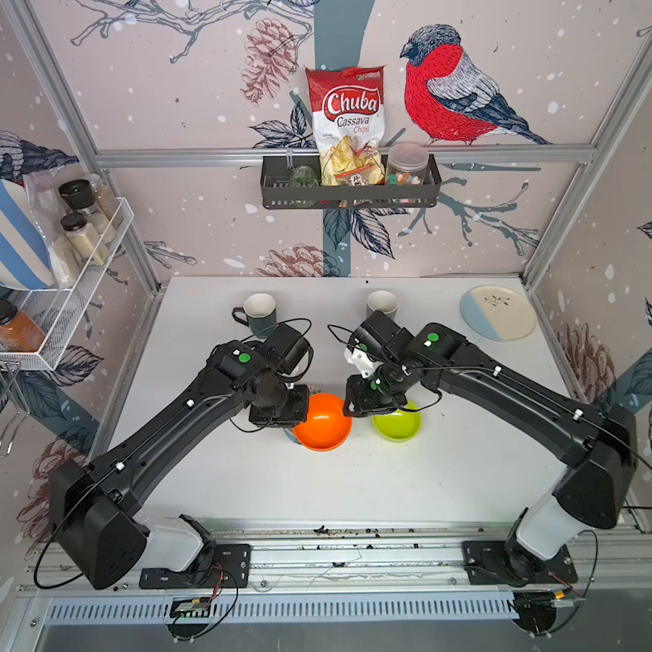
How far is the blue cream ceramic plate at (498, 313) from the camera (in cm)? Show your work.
Edges: (461, 313), (535, 313)
Actual span ≈ 22.0 cm
Span in pixels = 535 − 461 = 74 px
Focal length ≈ 390 px
Depth = focal length × actual span ÷ span in pixels = 390 × 22.0 ÷ 74 = 115.9 cm
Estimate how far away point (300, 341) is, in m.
0.623
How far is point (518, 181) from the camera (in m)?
1.059
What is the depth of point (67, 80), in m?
0.823
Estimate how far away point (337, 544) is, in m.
0.779
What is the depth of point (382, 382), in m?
0.638
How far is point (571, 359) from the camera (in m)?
1.087
